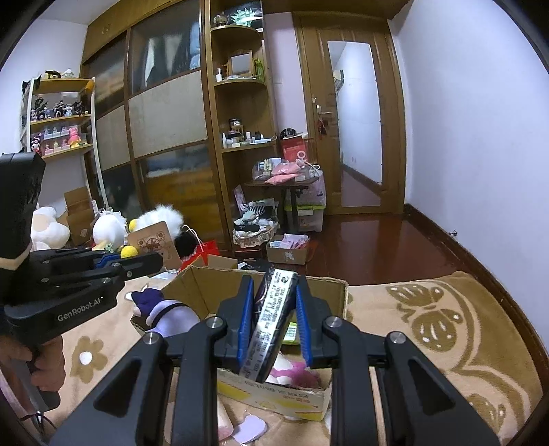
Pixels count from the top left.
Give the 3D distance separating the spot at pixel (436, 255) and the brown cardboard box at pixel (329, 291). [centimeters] 140.9 cm
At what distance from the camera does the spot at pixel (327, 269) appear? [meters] 1.209 m
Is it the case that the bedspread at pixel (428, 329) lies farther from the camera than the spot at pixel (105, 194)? no
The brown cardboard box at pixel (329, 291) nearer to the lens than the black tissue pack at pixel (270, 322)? no
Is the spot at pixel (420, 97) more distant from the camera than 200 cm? no
